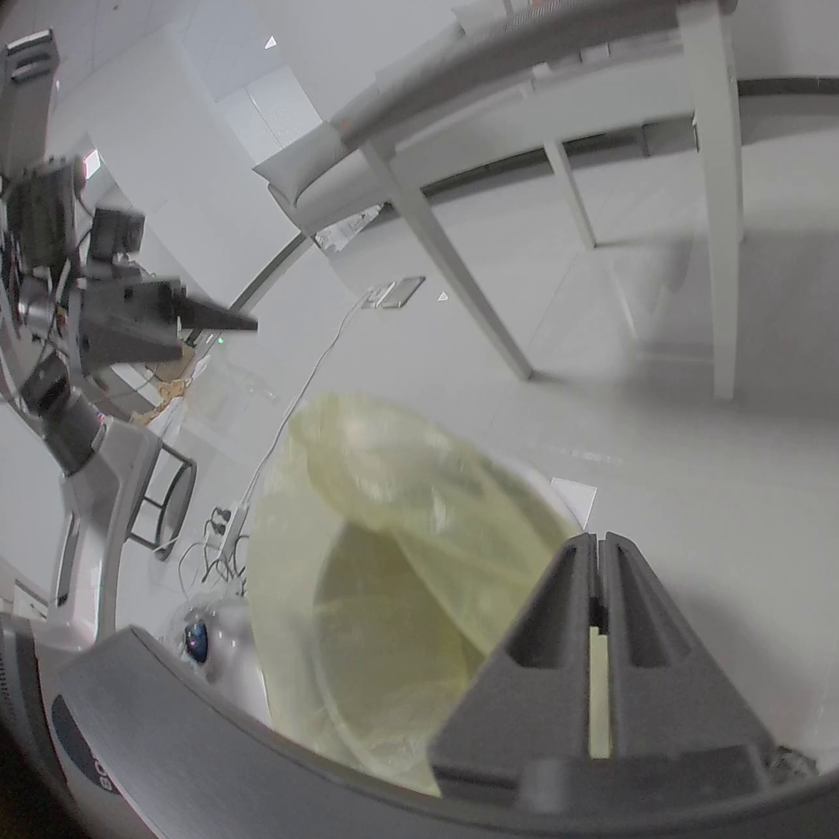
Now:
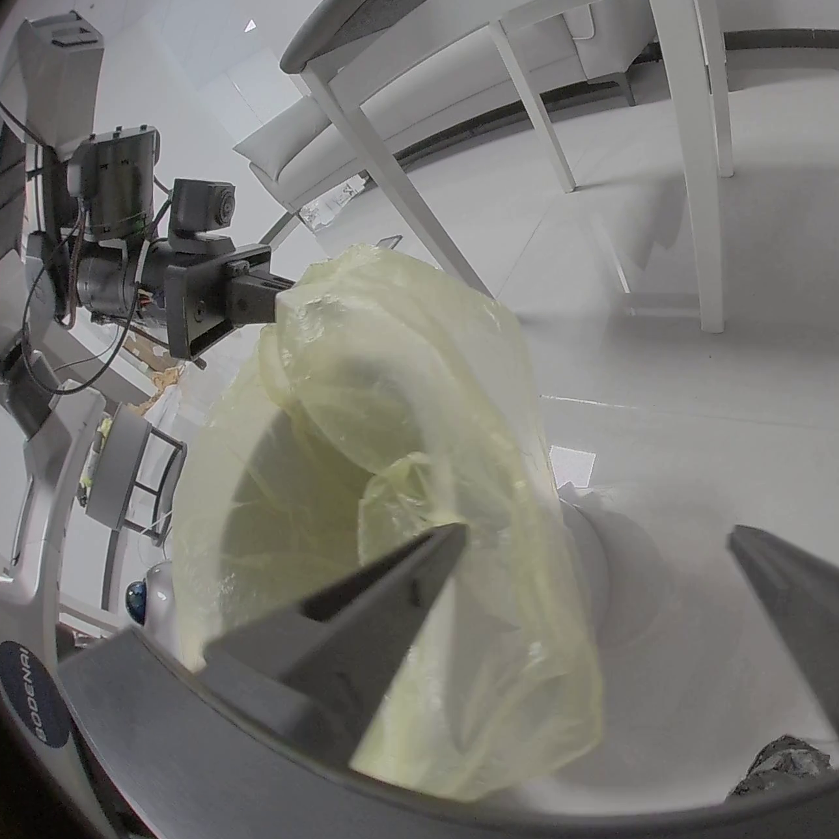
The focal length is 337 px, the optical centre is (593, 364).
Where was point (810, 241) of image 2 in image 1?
[812, 312]
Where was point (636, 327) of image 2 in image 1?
[656, 391]
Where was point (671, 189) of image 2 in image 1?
[685, 252]
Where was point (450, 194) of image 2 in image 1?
[475, 237]
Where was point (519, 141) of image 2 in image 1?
[539, 186]
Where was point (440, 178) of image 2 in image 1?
[462, 217]
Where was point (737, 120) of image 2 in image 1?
[748, 182]
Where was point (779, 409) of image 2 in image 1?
[779, 471]
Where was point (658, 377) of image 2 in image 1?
[675, 440]
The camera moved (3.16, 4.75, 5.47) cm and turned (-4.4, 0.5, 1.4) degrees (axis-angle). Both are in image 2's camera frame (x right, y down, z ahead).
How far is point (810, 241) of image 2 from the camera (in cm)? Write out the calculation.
Match in image 1: (812, 312)
Lens distortion: too large to triangulate
Estimated depth: about 41.1 cm
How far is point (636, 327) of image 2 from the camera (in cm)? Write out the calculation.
Match in image 1: (656, 391)
Lens distortion: small
Corrected for the turn = (656, 391) rotated by (4.4, -0.5, -1.4) degrees = (653, 364)
Shift in y = 364 - 327 = 37 px
Pixels from centre = 364 - 364 = 0 px
Depth = (focal length * move down - pixels from centre * move ahead) / shift = (337 * 4.75 - 0 * 5.47) / 37 = (1600.75 - 0) / 37 = 1600.75 / 37 = 43.3 cm
